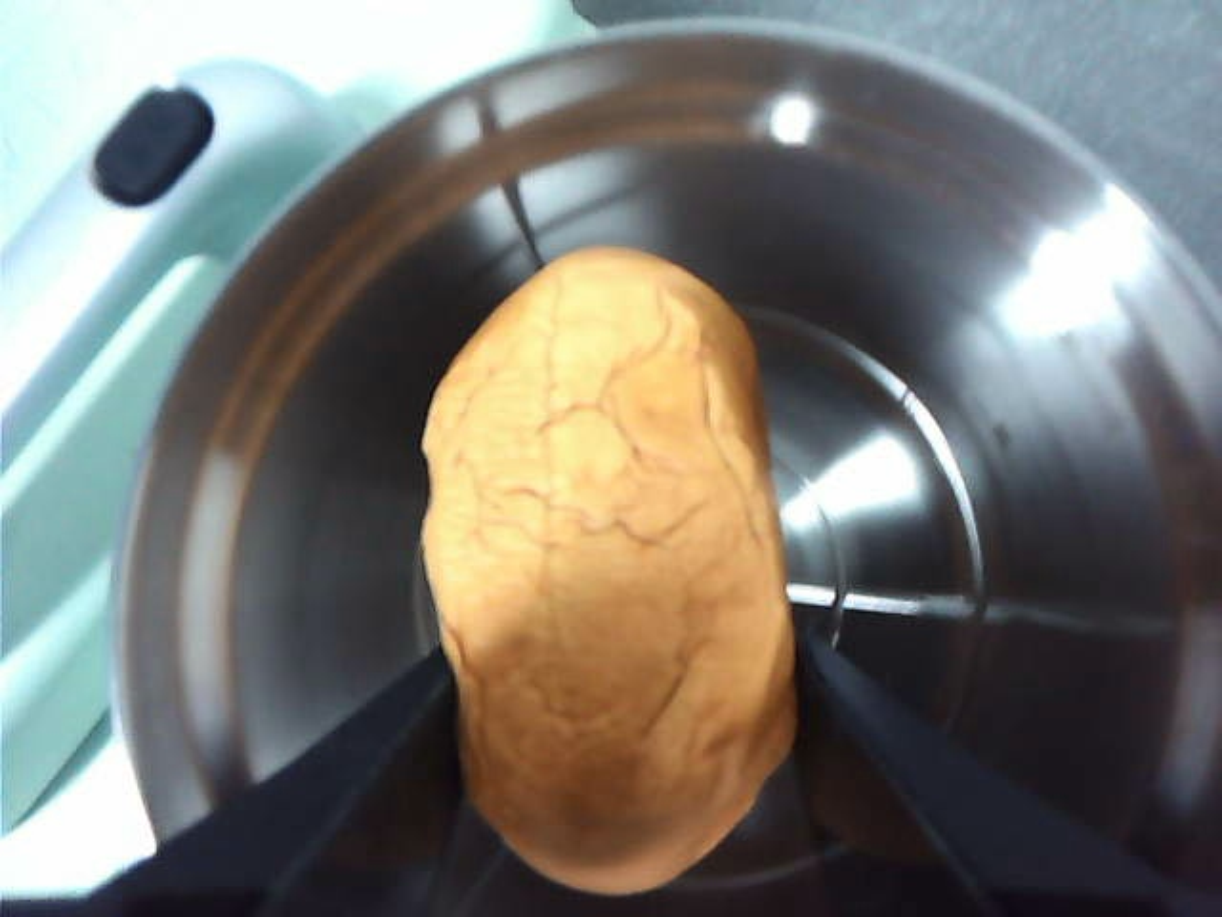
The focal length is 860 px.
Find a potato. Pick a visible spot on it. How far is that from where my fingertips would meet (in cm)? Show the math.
Where the fingertips would meet: pixel (633, 662), depth: about 12.3 cm
Potato: pixel (604, 554), depth: about 9.7 cm
Ahead = object depth - fingertip depth = 9.7 - 12.3 = -2.6 cm
Right of the fingertips: about -0.3 cm
Down from the fingertips: about -1.8 cm
Distance = sqrt(ahead^2 + right^2 + down^2) = sqrt((-2.6)^2 + (-0.3)^2 + (-1.8)^2) = 3.2 cm
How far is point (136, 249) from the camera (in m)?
0.141
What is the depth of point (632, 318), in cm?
10.6
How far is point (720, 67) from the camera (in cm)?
12.1
